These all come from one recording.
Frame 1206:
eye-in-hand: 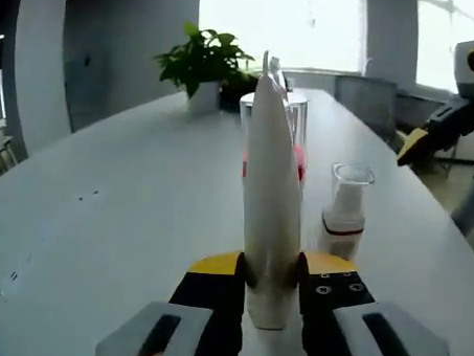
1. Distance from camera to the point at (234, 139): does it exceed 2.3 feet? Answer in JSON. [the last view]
{"result": false}
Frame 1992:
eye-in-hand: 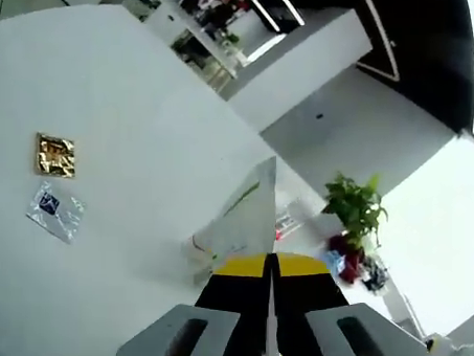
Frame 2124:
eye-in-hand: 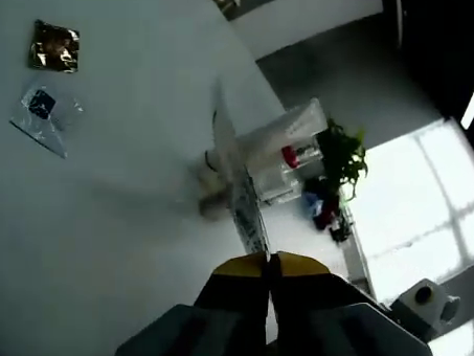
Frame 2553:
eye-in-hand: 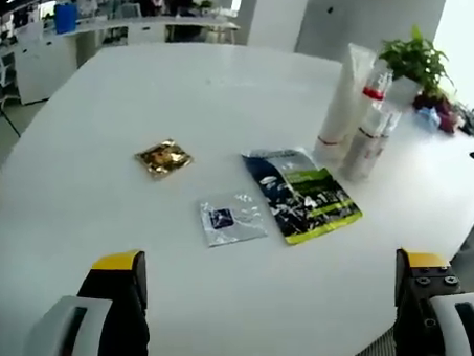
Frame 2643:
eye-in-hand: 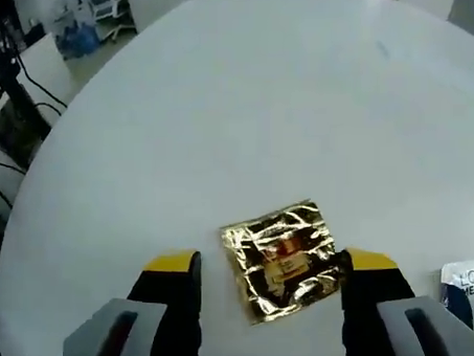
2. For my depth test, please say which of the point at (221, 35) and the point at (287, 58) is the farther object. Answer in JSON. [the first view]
{"result": "point at (287, 58)"}
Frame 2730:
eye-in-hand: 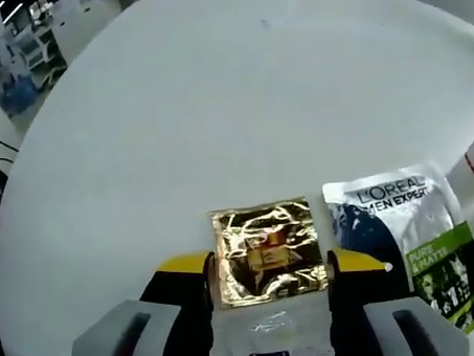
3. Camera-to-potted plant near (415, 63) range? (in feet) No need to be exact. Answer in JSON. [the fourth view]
{"result_ft": 2}
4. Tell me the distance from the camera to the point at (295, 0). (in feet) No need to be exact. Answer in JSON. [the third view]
{"result_ft": 6}
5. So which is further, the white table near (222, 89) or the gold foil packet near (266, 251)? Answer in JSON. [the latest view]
{"result": "white table"}
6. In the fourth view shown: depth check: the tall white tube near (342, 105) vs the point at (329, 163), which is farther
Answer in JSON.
{"result": "point at (329, 163)"}
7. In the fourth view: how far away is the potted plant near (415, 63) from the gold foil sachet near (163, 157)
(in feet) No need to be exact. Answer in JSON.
{"result_ft": 3}
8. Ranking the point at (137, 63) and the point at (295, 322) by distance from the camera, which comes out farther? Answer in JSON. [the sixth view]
{"result": "point at (137, 63)"}
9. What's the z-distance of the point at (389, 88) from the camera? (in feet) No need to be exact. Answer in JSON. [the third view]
{"result_ft": 7}
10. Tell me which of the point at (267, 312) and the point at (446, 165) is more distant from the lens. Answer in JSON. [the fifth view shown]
{"result": "point at (446, 165)"}
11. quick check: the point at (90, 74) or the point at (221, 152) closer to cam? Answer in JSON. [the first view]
{"result": "point at (221, 152)"}
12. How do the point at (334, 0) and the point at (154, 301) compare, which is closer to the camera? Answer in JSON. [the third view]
{"result": "point at (154, 301)"}
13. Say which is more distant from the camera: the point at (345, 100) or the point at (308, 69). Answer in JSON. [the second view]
{"result": "point at (345, 100)"}
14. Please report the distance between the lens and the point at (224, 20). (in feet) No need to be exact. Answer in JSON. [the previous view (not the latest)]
{"result_ft": 1}
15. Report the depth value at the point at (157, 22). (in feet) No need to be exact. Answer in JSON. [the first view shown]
{"result_ft": 6}
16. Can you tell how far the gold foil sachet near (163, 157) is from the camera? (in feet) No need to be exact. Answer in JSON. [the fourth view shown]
{"result_ft": 1}
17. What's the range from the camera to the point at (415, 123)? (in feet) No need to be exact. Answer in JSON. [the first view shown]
{"result_ft": 6}
